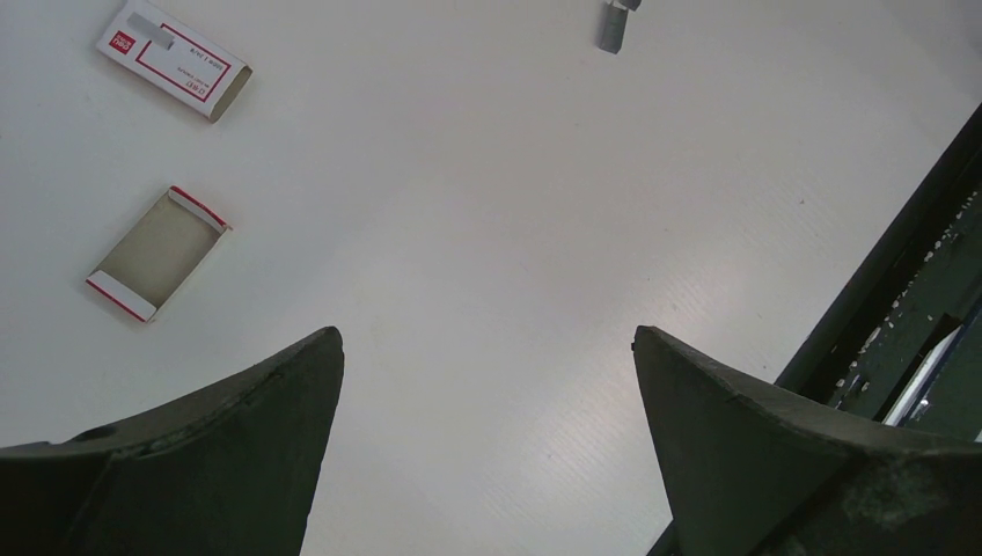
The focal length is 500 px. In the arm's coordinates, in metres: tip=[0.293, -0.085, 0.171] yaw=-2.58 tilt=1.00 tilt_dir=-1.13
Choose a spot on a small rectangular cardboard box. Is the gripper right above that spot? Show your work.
Small rectangular cardboard box: at (148, 41)
Spot straight below the gripper: (442, 337)
Gap right in the picture: about -0.166 m
Gap up in the picture: about 0.166 m
Picture right, in the arm's axes = (cos(yaw), sin(yaw)) = (cos(-2.58), sin(-2.58)) = (-0.846, -0.533)
Picture up, in the arm's axes = (-sin(yaw), cos(yaw)) = (0.533, -0.846)
Move = gap right * picture right + gap up * picture up = -0.166 * (-0.846, -0.533) + 0.166 * (0.533, -0.846) = (0.229, -0.052) m
Target = tip + move = (0.293, -0.085) + (0.229, -0.052) = (0.522, -0.137) m
Length of the move = sqrt(0.229^2 + (-0.052)^2) = 0.235 m
Lined up (within 0.02 m)? 0.235 >= 0.02, so no
